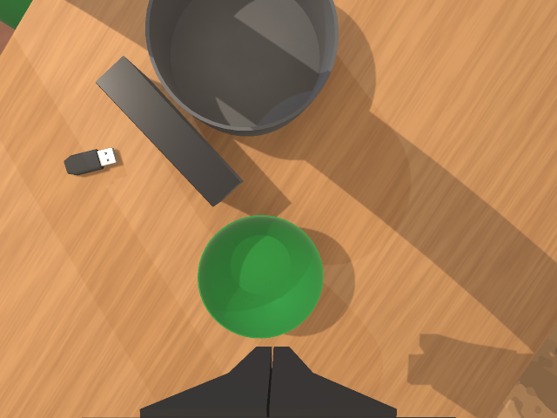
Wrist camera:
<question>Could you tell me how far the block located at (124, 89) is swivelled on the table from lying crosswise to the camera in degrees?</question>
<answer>48°</answer>
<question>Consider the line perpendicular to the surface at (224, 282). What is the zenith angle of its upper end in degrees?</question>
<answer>55°</answer>
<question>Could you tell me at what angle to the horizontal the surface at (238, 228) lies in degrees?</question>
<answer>63°</answer>
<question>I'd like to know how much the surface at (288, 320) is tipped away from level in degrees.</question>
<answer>71°</answer>
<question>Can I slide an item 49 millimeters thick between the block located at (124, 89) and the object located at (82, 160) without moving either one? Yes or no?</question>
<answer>No</answer>
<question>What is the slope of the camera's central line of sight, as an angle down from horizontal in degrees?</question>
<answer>84°</answer>
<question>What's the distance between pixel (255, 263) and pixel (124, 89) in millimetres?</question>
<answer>159 millimeters</answer>
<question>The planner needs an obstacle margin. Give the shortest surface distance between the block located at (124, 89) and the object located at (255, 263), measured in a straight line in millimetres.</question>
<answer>16 millimeters</answer>
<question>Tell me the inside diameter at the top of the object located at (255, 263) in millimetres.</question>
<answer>88 millimeters</answer>
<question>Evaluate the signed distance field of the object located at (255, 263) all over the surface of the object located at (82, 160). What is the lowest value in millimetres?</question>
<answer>103 millimeters</answer>
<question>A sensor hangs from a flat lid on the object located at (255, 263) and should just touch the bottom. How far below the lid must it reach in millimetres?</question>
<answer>39 millimeters</answer>
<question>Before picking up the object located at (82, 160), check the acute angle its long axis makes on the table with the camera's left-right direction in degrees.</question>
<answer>14°</answer>
